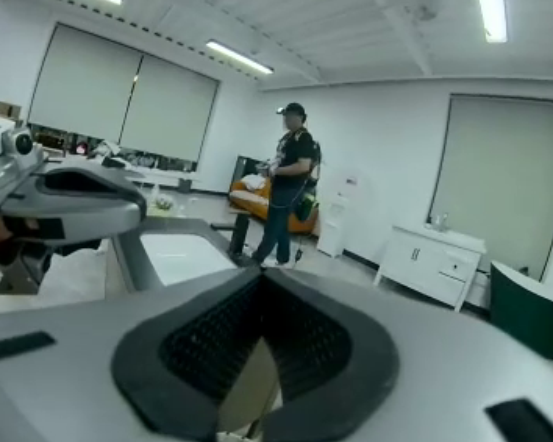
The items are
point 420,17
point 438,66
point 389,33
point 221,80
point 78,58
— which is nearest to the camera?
point 420,17

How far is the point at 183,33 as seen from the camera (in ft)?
10.029

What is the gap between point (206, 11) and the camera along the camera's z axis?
2087 mm

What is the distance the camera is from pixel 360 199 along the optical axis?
3.510 m

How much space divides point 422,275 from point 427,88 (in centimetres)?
245.9

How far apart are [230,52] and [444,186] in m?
3.481

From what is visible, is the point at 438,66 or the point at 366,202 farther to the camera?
the point at 366,202

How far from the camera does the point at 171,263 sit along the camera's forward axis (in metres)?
0.830

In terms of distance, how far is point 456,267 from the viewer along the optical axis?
2.161m

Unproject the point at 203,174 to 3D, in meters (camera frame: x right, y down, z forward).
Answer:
(-1.665, -1.029, 5.182)

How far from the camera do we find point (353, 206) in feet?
11.334

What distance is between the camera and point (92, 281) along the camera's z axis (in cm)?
151.7

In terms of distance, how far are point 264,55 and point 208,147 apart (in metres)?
2.436

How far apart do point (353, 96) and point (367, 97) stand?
0.272 metres

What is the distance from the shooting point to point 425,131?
9.047ft

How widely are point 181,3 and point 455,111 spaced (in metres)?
3.759

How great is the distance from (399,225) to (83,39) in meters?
5.885

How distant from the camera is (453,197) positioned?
262.3 cm

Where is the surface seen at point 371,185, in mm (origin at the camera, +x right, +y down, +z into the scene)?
(1408, -490, 3378)

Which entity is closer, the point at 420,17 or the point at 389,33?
the point at 420,17

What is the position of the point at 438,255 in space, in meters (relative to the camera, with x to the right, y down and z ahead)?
(1.683, 0.433, 2.299)

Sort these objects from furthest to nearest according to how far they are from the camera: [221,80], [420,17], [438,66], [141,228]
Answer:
[221,80] > [438,66] > [420,17] > [141,228]

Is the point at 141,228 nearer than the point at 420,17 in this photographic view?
Yes
